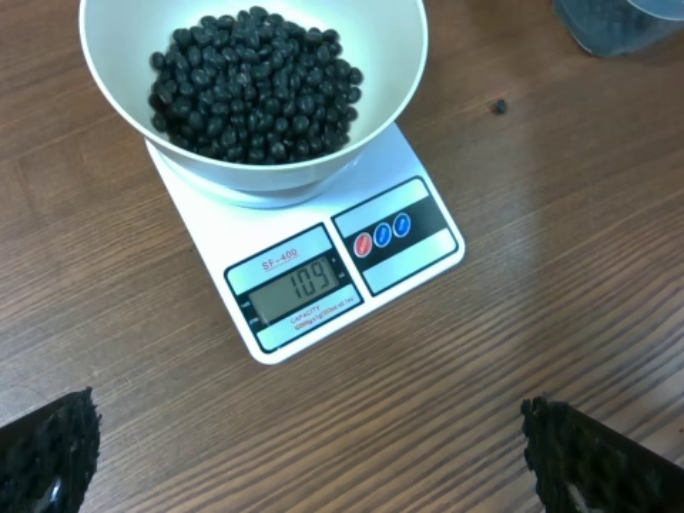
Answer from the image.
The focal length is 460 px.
Tell me the distance from the viewpoint to the surface at (676, 240). (in inches)
Answer: 13.7
distance camera the surface at (131, 20)
(in inches)
Answer: 9.6
If you stretched a string from the surface at (676, 240) straight to the surface at (589, 241), how long would it be? (in inches)
Answer: 2.8
Can you tell if the surface at (589, 241) is more than 10 in away from the camera?
Answer: Yes.
What distance is the surface at (592, 245) from the camera at? (in inches)
Answer: 13.2
How far is it from the surface at (131, 20) over to the surface at (237, 284)? (in inches)
Answer: 6.1
Depth order question: does the surface at (237, 284) come after the surface at (660, 322) going away from the camera?
Answer: No.
